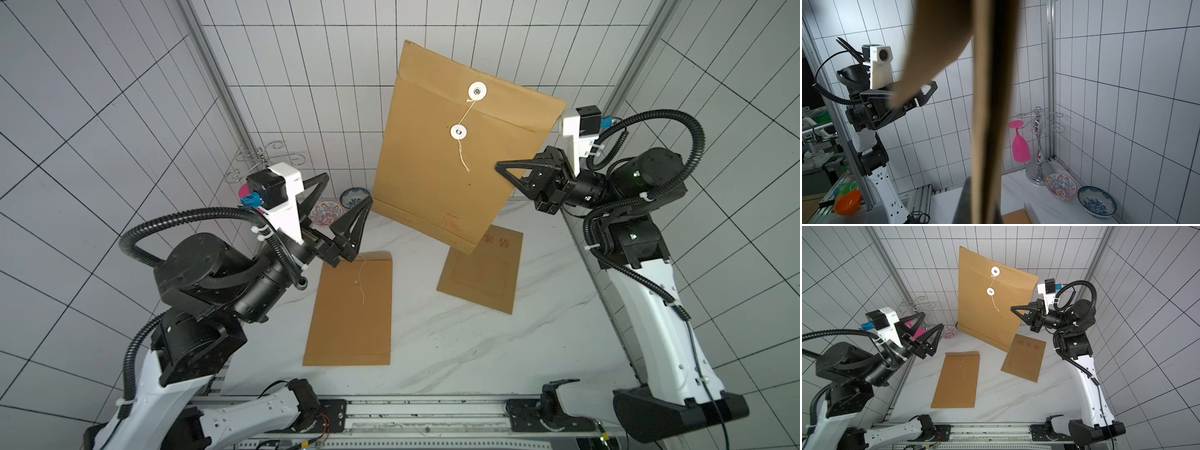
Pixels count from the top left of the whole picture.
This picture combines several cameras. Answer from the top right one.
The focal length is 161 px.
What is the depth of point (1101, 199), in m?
0.634
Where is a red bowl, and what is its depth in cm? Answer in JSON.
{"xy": [1061, 187], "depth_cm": 72.4}
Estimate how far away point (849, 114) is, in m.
0.401
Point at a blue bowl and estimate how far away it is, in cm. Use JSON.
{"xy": [1096, 200], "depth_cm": 64.2}
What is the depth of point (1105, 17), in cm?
53.6
